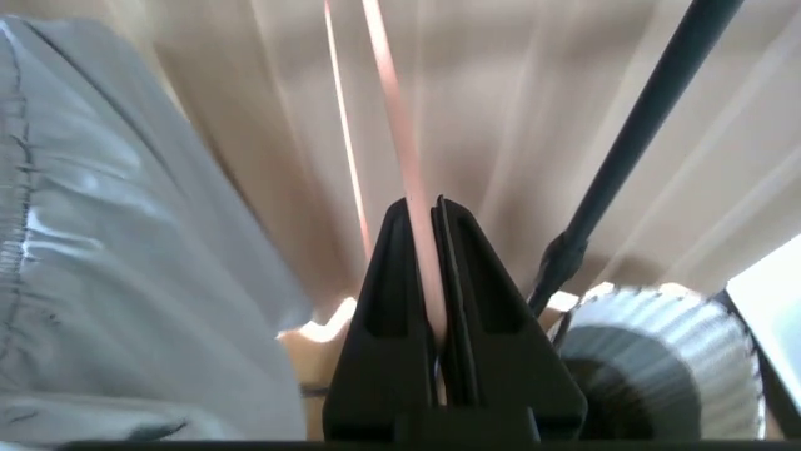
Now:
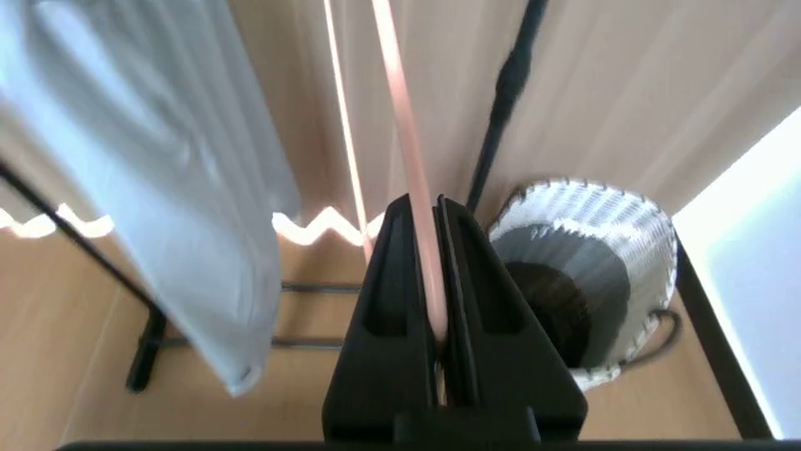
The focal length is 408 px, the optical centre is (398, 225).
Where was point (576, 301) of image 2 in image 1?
[631, 396]
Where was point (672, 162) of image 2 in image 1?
[725, 232]
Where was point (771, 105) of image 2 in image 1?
out of view
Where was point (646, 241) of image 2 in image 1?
[714, 347]
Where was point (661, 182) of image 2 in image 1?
[712, 249]
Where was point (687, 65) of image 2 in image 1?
[744, 148]
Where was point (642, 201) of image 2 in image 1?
[706, 303]
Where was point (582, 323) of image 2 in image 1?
[641, 423]
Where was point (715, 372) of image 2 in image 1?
out of view
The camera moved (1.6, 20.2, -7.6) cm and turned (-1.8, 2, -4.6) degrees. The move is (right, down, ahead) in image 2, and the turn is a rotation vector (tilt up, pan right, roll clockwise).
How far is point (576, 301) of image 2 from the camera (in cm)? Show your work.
Match in image 1: (631, 396)
Lens distortion: small
Corrected for the turn = (631, 396) rotated by (1.8, -2, 4.6) degrees = (596, 395)
Disparity in y = 395 − 301 = 94 px
Pixels from centre = 395 − 225 = 170 px
Depth = (focal length × move down − pixels from centre × move ahead) ÷ disparity = (408 × 20.2 − 170 × (-7.6)) ÷ 94 = (8241.6 − (-1292)) ÷ 94 = 9533.6 ÷ 94 = 101.4 cm
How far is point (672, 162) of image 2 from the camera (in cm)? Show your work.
Match in image 1: (725, 232)
Lens distortion: small
Corrected for the turn = (725, 232) rotated by (1.8, -2, 4.6) degrees = (701, 244)
Disparity in y = 244 − 162 = 82 px
Pixels from centre = 244 − 225 = 19 px
Depth = (focal length × move down − pixels from centre × move ahead) ÷ disparity = (408 × 20.2 − 19 × (-7.6)) ÷ 82 = (8241.6 − (-144.4)) ÷ 82 = 8386 ÷ 82 = 102.3 cm
